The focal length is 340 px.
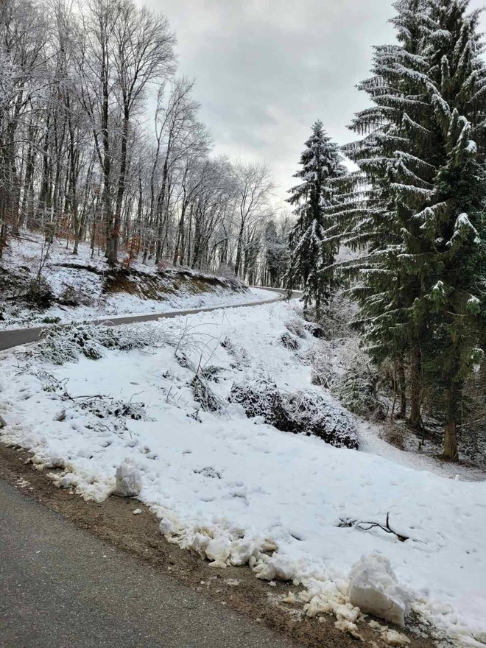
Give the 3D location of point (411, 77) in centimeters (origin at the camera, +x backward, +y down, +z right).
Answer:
(-980, -700, 478)

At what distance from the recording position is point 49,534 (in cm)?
303

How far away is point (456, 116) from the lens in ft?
29.5

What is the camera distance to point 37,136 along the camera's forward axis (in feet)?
63.1

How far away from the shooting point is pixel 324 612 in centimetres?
253

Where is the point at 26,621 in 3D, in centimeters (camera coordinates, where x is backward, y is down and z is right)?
(-214, 184, -134)

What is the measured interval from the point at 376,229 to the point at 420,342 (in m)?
4.15

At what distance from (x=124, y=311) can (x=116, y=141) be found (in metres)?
11.2

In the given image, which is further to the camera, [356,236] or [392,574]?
[356,236]

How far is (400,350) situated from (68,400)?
9.33 meters

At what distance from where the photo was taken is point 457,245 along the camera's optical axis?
8.84 m

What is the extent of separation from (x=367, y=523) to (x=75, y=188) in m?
24.4

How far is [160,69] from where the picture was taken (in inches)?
865

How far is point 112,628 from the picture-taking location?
218 centimetres

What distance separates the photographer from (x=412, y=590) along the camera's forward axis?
281 centimetres

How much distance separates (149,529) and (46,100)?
46.8ft

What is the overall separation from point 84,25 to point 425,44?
765 inches

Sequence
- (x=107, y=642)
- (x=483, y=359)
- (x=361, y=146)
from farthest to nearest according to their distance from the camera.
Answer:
(x=361, y=146)
(x=483, y=359)
(x=107, y=642)

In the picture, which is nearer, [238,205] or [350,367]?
[350,367]

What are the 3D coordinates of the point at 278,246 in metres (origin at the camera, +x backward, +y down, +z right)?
(-56.78, -12.80, 5.88)

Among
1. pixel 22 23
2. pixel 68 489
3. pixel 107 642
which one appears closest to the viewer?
pixel 107 642

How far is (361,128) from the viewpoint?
1217 cm

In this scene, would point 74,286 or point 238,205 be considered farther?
point 238,205
